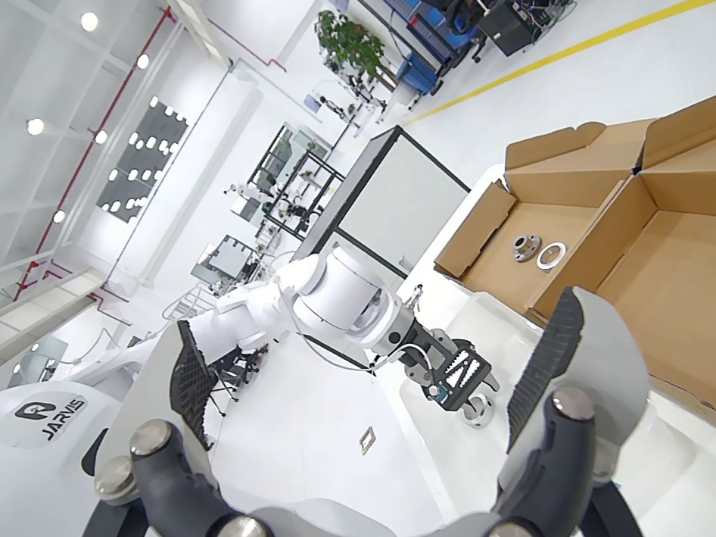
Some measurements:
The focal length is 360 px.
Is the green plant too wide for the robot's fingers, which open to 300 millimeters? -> yes
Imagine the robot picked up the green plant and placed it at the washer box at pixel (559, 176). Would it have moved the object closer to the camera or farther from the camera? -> closer
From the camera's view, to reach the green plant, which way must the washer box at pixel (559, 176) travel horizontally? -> left
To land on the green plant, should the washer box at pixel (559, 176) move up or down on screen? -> up
